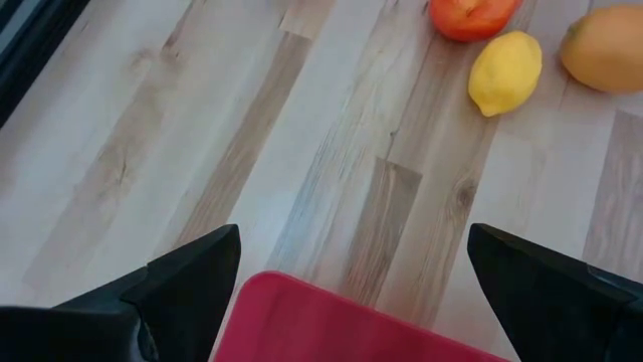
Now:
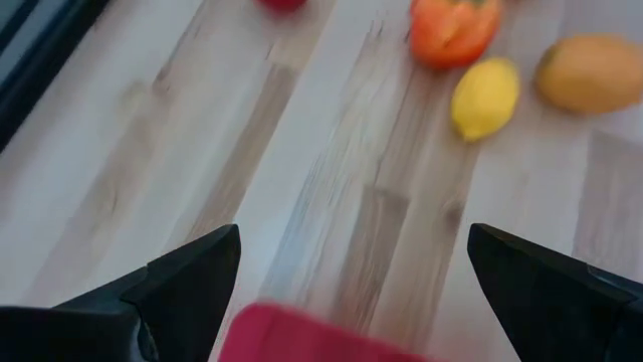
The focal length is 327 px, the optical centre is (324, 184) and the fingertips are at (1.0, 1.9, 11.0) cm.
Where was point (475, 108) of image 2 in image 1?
[494, 84]
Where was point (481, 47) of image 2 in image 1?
[504, 20]
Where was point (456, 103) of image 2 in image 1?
[475, 78]
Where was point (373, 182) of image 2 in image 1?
[385, 155]
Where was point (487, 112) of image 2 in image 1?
[507, 87]
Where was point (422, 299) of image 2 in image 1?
[431, 276]
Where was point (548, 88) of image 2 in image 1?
[572, 64]
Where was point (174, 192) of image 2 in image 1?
[182, 161]
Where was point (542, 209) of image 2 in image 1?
[558, 189]
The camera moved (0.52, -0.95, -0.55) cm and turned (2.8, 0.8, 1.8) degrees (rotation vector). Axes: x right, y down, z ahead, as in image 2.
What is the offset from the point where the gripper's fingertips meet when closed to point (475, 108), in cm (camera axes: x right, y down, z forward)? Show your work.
Same point in image 1: (494, 84)
Lens distortion: small, but the shift is too small to rely on once the turn is undone
Estimated depth ≈ 25.5 cm
Right of the camera = (x - centre x) × depth / focal length = (475 - 324) × 25.5 / 327 = 11.8 cm
Down from the camera = (y - centre y) × depth / focal length = (108 - 184) × 25.5 / 327 = -5.9 cm
From the fingertips = (right, down, depth) - fingertips = (11.8, -5.9, 25.5) - (1.0, 1.9, 11.0) = (10.8, -7.8, 14.5) cm
Between the fingers? no
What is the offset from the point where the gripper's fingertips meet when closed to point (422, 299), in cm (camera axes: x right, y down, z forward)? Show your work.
Same point in image 1: (431, 276)
Lens distortion: small
Without the rotation = (431, 276) rotated by (-2.8, -0.8, -1.8) degrees = (431, 290)
Disparity in x = 431 - 422 = 9 px, too small to triangulate
Estimated depth ≈ 24.9 cm
Right of the camera = (x - centre x) × depth / focal length = (422 - 324) × 24.9 / 327 = 7.5 cm
Down from the camera = (y - centre y) × depth / focal length = (299 - 184) × 24.9 / 327 = 8.8 cm
From the fingertips = (right, down, depth) - fingertips = (7.5, 8.8, 24.9) - (1.0, 1.9, 11.0) = (6.5, 6.9, 13.9) cm
Between the fingers? no
